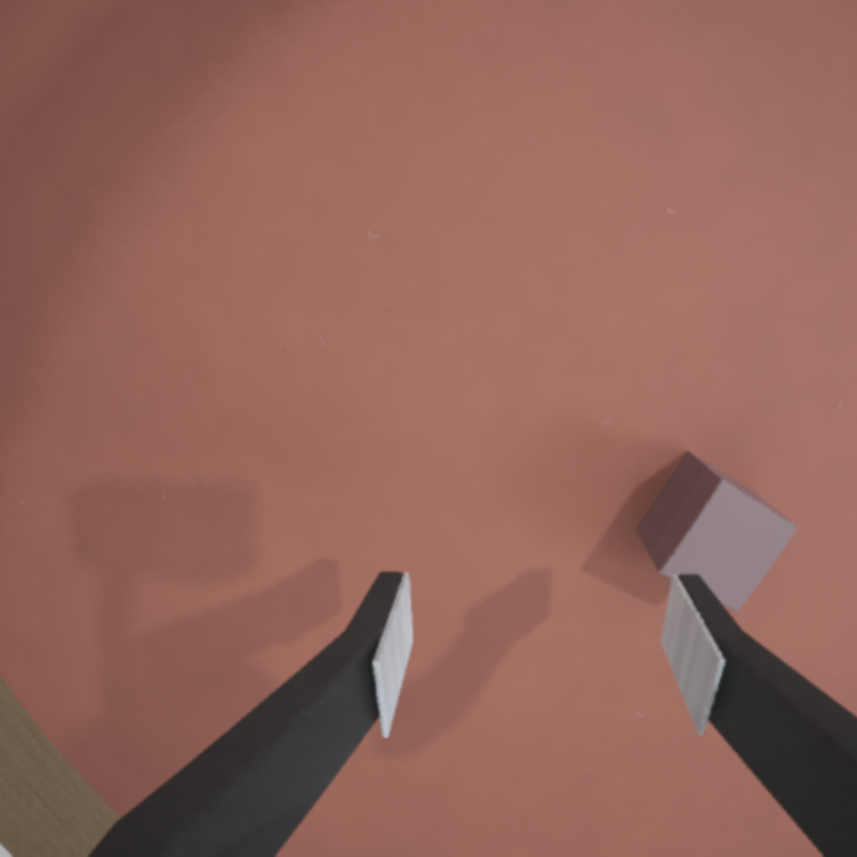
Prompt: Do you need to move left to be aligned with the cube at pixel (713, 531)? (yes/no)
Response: no

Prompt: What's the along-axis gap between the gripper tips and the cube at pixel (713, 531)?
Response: Looks like 2.2 cm.

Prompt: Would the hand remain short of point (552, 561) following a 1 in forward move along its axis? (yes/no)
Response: yes

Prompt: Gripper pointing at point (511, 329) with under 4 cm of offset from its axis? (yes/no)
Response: no

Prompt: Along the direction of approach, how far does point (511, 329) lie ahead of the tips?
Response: Point (511, 329): 5.4 cm.

